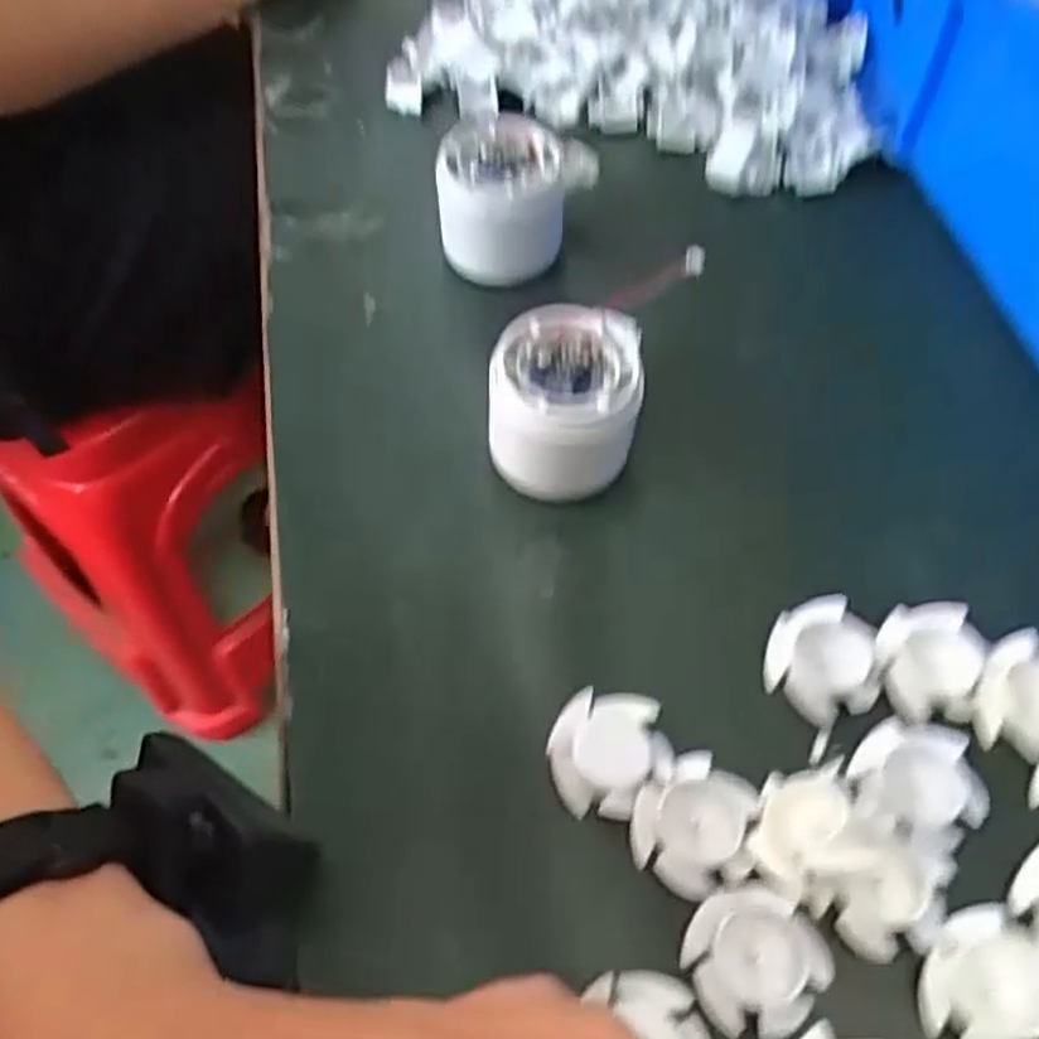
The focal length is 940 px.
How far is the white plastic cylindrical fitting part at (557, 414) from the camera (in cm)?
38.0
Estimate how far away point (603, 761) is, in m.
0.312
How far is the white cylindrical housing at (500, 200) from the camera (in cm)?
45.2
